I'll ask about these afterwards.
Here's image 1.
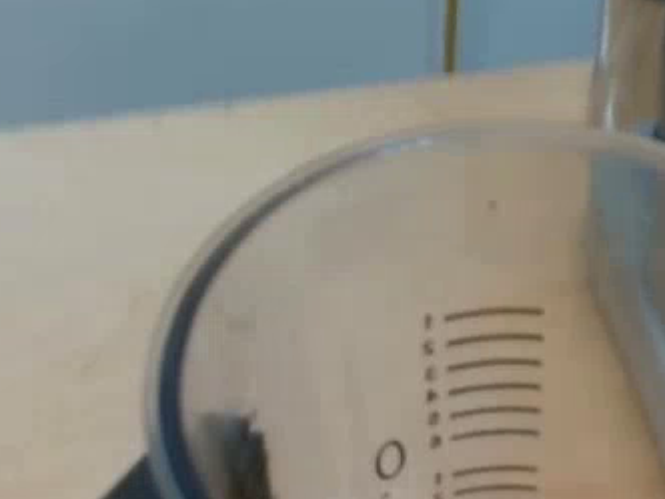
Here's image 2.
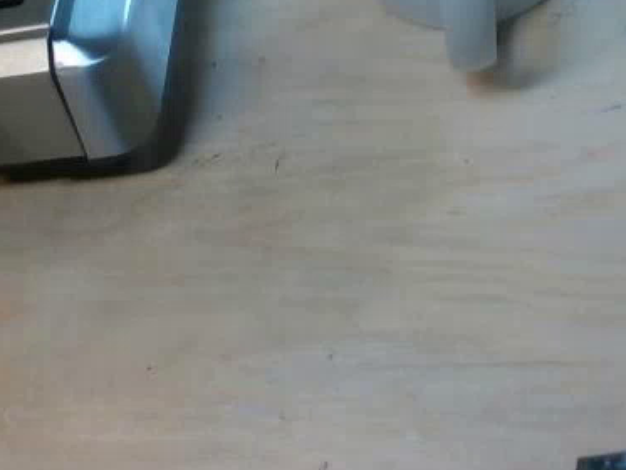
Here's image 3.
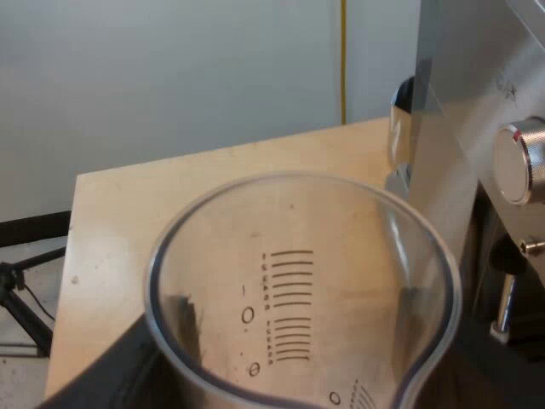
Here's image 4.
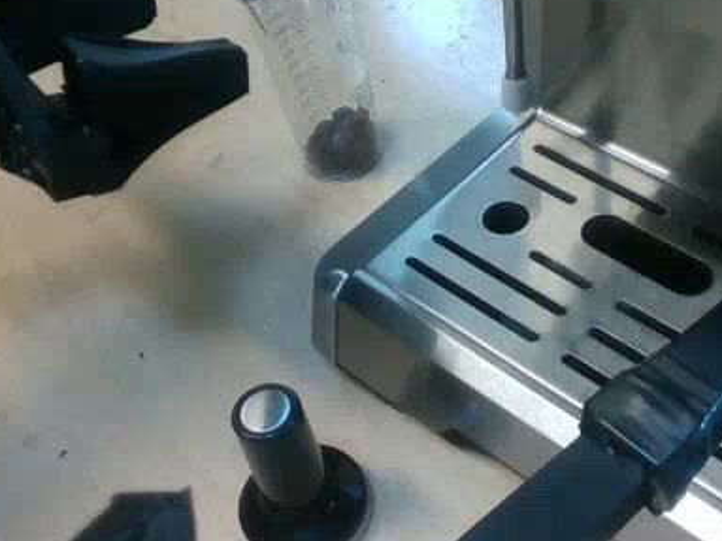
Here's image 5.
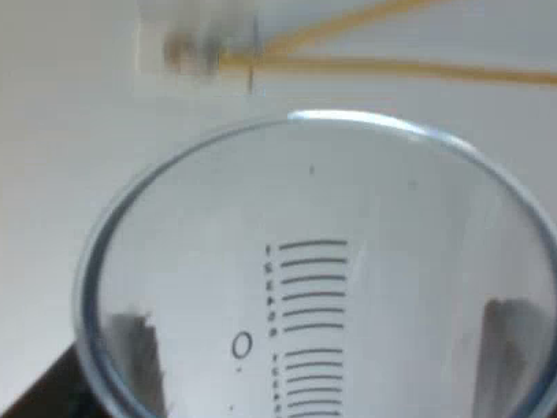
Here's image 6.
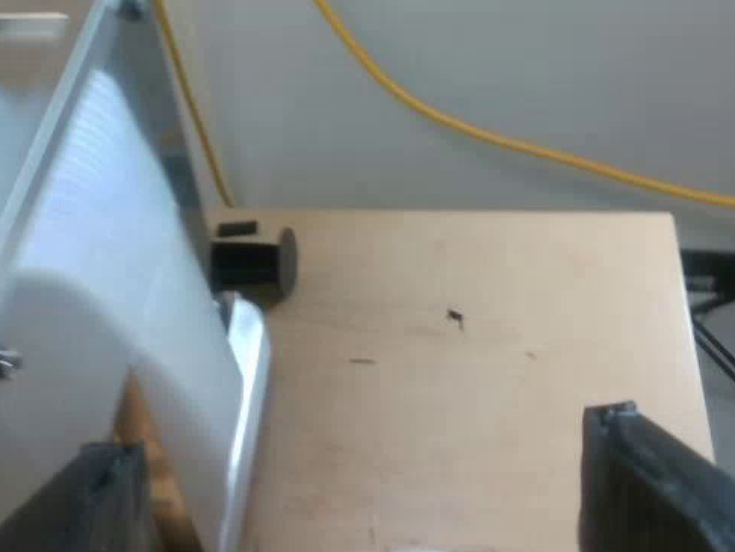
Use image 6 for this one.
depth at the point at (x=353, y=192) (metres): 1.322
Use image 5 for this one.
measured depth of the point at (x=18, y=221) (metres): 0.838
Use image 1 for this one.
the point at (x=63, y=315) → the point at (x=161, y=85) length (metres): 0.619
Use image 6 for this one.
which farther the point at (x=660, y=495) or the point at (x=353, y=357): point at (x=353, y=357)
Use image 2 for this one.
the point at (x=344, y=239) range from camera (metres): 0.340
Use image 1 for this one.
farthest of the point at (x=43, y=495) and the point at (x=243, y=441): point at (x=43, y=495)
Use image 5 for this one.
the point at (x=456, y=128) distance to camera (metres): 0.867
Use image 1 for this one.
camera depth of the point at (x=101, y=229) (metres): 0.505
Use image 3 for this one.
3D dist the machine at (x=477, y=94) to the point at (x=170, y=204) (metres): 0.409
